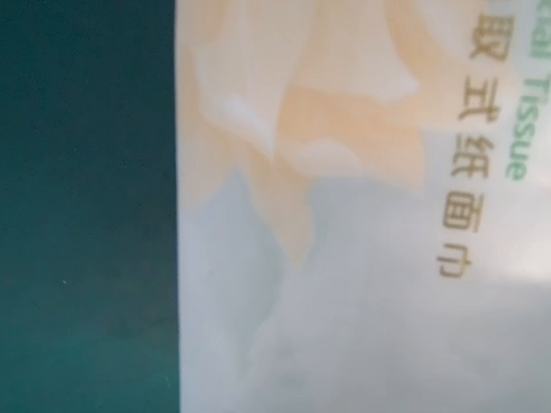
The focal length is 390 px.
Prompt: Depth reading at the point at (449, 114), in cm?
Response: About 6.0 cm.

Prompt: distance from camera to the point at (142, 153), in cm?
Response: Close to 14.6 cm.

Prompt: Is the point at (477, 137) in front of the point at (78, 86), as seen from the camera?
Response: Yes.

Prompt: Given the point at (465, 159) and the point at (37, 329), return the one closer to the camera.
Response: It looks like the point at (465, 159) is nearer.

